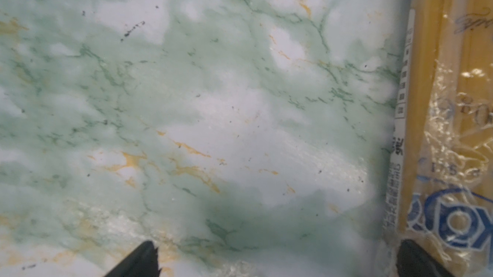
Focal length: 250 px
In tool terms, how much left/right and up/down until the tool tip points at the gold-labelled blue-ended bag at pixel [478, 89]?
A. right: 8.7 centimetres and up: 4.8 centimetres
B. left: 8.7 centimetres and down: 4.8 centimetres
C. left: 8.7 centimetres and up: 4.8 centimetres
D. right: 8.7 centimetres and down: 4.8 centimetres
A. right: 8.7 centimetres and up: 4.8 centimetres
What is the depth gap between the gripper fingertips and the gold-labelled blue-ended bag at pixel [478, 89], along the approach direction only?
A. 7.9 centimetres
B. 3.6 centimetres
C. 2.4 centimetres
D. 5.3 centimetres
B. 3.6 centimetres
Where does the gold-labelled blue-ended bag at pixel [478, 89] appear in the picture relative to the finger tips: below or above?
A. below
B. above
B. above
